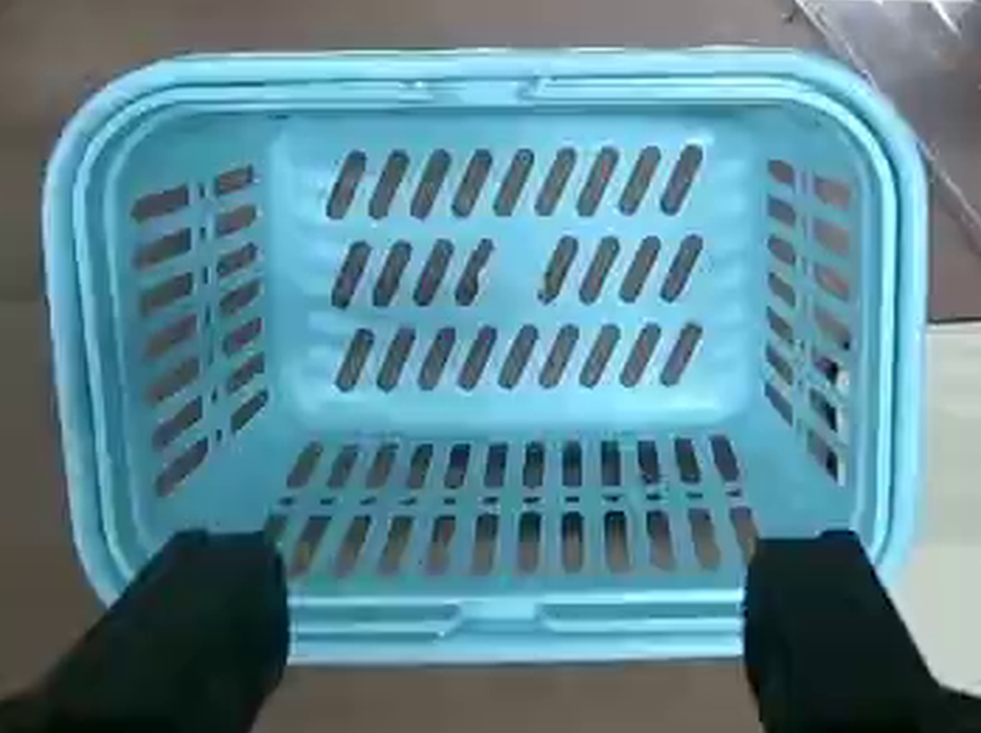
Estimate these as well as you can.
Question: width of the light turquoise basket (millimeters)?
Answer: 321

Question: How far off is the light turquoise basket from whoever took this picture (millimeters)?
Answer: 426

